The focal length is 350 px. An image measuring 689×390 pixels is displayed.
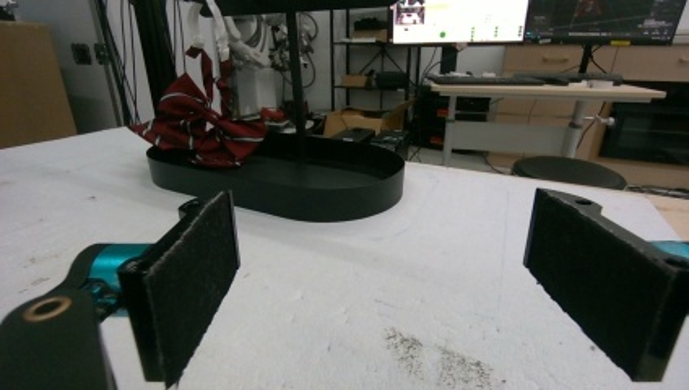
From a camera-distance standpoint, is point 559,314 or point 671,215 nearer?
point 559,314

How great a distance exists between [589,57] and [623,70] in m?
0.624

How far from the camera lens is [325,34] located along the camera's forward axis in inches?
122.95

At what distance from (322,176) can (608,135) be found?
2560 mm

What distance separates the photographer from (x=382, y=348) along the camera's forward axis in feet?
0.544

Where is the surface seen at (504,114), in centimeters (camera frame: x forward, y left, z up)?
(236.0, -108.5, 54.8)

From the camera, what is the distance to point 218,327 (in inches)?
7.06

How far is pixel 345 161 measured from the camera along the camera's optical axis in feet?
1.391

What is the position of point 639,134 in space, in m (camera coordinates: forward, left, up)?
(2.210, -1.873, 0.392)

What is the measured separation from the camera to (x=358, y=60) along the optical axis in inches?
124.14

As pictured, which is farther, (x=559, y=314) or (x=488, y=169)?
(x=488, y=169)

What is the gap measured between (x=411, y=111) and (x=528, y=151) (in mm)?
1189

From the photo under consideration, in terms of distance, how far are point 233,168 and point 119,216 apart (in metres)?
0.147

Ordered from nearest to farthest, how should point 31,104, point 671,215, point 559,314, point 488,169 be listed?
point 559,314 → point 671,215 → point 31,104 → point 488,169

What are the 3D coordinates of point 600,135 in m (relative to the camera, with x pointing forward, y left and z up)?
(2.196, -1.616, 0.379)

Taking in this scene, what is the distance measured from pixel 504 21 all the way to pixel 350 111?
143.4 cm

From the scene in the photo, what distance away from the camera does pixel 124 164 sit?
1.451 feet

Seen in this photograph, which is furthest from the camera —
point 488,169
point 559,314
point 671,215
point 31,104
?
point 488,169

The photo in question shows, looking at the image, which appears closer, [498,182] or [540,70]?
[498,182]

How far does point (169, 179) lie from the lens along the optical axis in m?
0.351

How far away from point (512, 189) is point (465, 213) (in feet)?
0.287

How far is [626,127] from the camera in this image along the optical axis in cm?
221.2

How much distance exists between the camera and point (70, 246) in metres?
0.256
